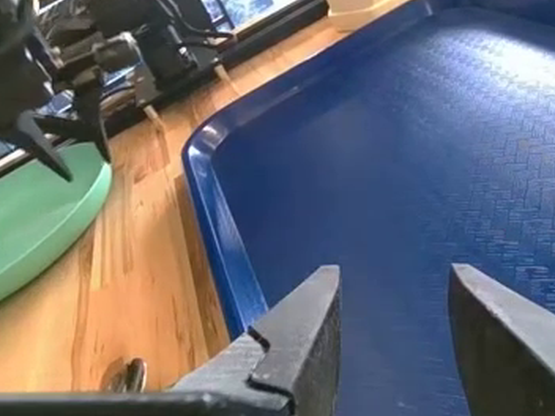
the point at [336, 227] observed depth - 35.4 cm
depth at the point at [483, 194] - 30.7 cm
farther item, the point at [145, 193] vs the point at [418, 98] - the point at [145, 193]
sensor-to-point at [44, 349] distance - 41.5 cm
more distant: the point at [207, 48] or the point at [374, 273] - the point at [207, 48]
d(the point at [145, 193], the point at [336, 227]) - 25.9 cm
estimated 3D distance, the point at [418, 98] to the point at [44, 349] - 35.9 cm
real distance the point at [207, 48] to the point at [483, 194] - 53.3 cm
